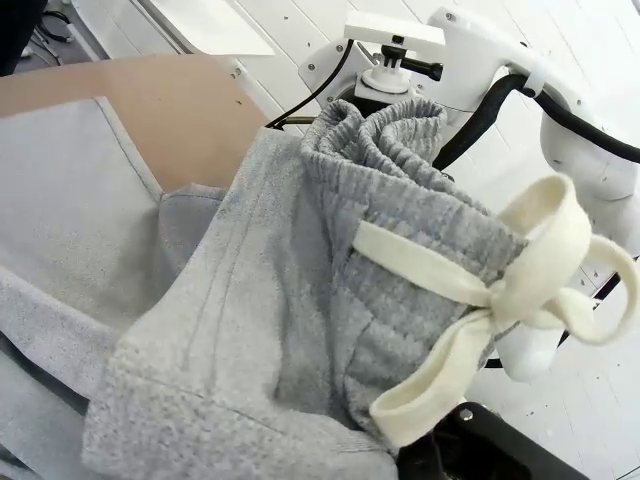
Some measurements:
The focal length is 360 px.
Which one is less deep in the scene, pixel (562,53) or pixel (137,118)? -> pixel (137,118)
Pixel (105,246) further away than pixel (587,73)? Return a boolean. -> False
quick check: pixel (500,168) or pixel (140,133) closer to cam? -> pixel (140,133)
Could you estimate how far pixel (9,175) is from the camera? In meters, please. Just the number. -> 0.222
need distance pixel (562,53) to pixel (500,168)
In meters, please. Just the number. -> 0.669
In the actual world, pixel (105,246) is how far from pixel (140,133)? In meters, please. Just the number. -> 0.179
